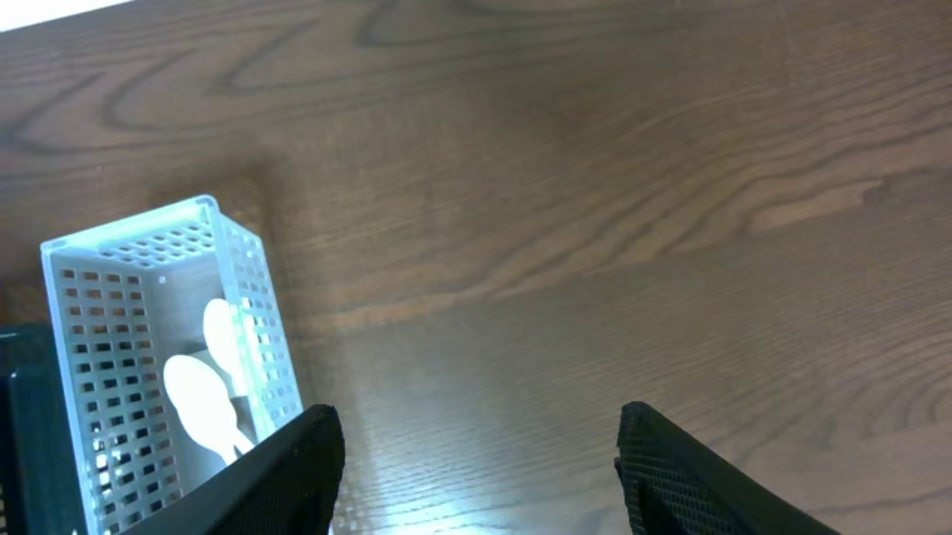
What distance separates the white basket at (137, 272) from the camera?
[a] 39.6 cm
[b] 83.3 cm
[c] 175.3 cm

[a] 39.6 cm

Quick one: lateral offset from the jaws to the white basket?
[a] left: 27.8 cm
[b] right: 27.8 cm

[a] left: 27.8 cm

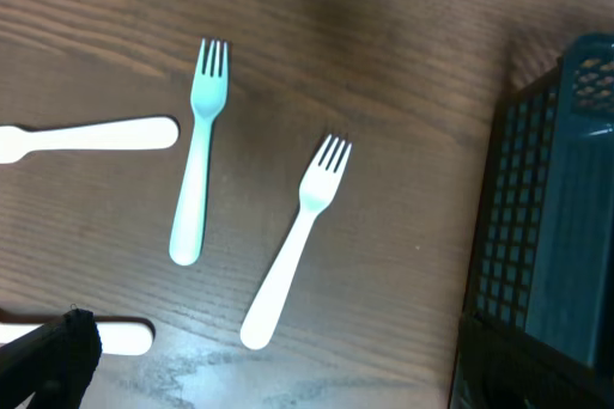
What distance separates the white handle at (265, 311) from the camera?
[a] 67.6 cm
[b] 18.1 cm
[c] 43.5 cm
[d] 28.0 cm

[d] 28.0 cm

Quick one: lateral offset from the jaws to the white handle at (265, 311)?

Left: 0.7 cm

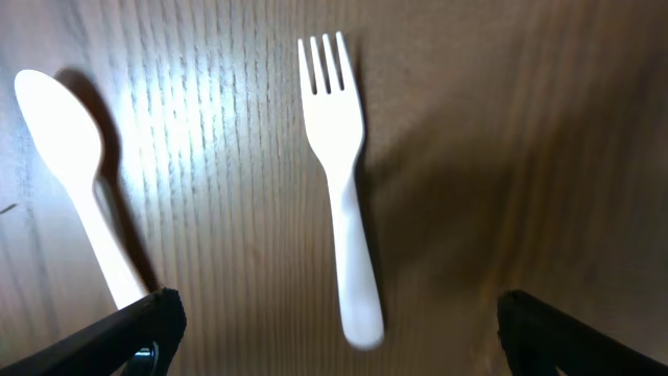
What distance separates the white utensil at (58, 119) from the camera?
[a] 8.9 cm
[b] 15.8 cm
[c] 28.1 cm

[b] 15.8 cm

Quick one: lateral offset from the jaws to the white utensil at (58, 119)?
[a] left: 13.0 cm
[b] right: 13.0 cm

[a] left: 13.0 cm

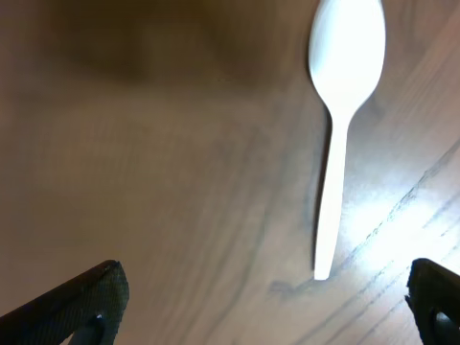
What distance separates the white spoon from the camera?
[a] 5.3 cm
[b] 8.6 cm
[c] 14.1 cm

[c] 14.1 cm

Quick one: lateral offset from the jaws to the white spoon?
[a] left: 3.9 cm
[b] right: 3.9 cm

[b] right: 3.9 cm

